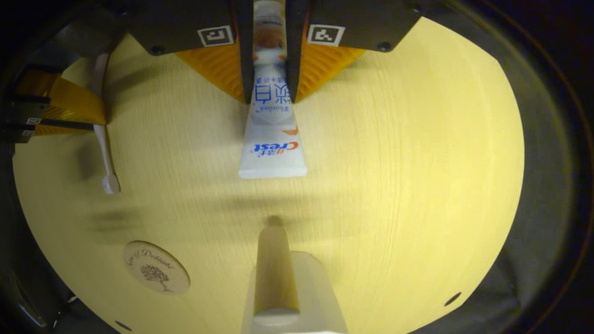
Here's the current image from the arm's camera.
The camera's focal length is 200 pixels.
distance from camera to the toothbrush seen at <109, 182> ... 12.6 cm
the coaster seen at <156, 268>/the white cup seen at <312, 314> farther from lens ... the coaster
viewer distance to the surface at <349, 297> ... 19.9 cm
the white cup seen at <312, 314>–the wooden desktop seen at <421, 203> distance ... 16.3 cm
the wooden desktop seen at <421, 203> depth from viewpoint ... 18.1 cm
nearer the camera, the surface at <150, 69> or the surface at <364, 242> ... the surface at <150, 69>
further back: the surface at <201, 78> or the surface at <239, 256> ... the surface at <239, 256>
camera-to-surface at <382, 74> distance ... 15.0 cm
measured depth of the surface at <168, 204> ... 14.9 cm
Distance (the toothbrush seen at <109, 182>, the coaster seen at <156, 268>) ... 12.3 cm
